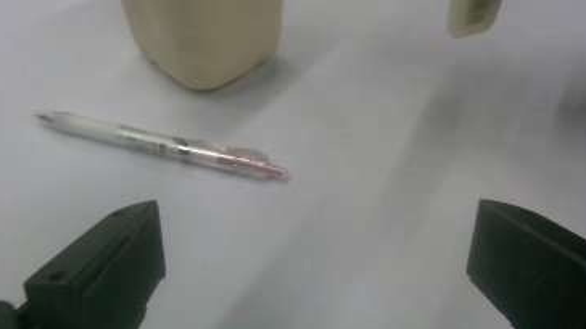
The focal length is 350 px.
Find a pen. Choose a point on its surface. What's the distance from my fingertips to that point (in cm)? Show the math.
Where the fingertips would meet: at (311, 216), depth ≈ 11.4 cm
Pen: at (161, 145), depth ≈ 19.1 cm
Ahead = object depth − fingertip depth = 19.1 − 11.4 = 7.7 cm
Right of the fingertips ≈ -7.5 cm
Down from the fingertips ≈ -3.4 cm
Straight-line distance = √(ahead² + right² + down²) = √(7.7² + (-7.5)² + (-3.4)²) = 11.3 cm
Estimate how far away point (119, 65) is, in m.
0.24
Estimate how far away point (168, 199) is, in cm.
18.2
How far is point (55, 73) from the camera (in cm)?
22.9
